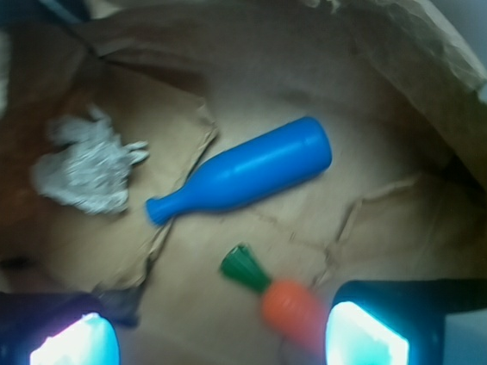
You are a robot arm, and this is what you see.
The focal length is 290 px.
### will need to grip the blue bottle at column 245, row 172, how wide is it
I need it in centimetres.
3.3

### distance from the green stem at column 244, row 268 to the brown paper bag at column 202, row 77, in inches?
4.9

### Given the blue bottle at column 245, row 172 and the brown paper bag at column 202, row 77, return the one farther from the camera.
brown paper bag

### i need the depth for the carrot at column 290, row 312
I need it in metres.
0.160

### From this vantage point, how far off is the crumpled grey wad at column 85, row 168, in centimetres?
16.1

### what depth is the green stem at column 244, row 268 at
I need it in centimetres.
17.3

